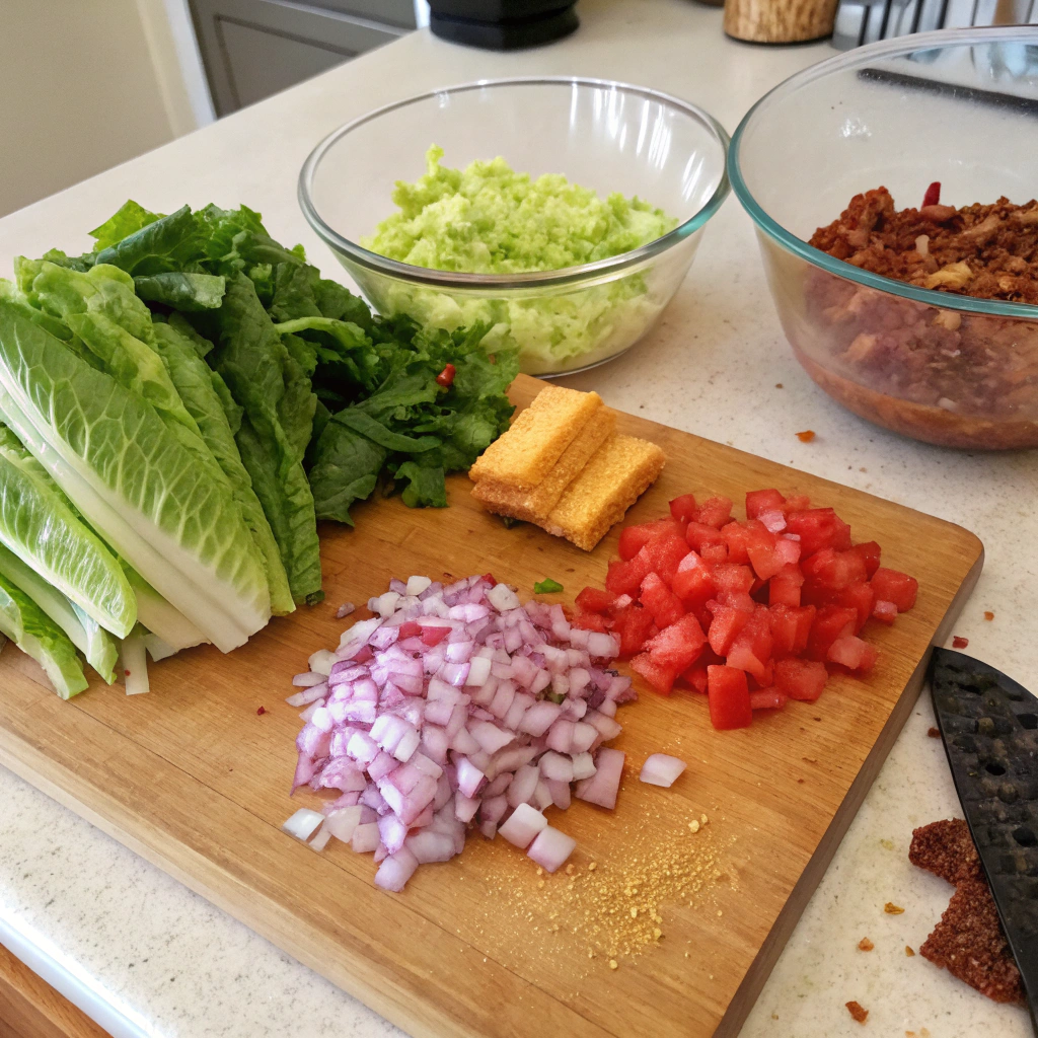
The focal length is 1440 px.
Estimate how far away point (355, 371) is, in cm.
66.2
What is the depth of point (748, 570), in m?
0.568
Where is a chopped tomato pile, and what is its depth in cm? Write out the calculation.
Position in the image: (745, 602)
Opposite edges: (577, 605), (913, 596)
Span in the image = sqrt((913 - 577)**2 + (605 - 596)**2) = 336 px
Actual span ~ 13.3 cm
Distance = focal length * actual span / span in the image = 1440 * 13.3 / 336 = 57.0 cm
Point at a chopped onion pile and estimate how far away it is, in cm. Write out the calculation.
Position in the image: (459, 726)
Opposite edges: (297, 766), (631, 682)
Span in the image = sqrt((631 - 297)**2 + (766 - 682)**2) = 344 px
Actual span ~ 12.9 cm
Distance = focal length * actual span / span in the image = 1440 * 12.9 / 344 = 54.0 cm
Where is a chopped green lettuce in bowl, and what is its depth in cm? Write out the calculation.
Position in the image: (517, 223)
Opposite edges: (302, 208), (717, 208)
Span in the image = 717 - 302 = 415 px
Actual span ~ 21.0 cm
Distance = focal length * actual span / span in the image = 1440 * 21.0 / 415 = 72.9 cm
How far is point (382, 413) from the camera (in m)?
0.657
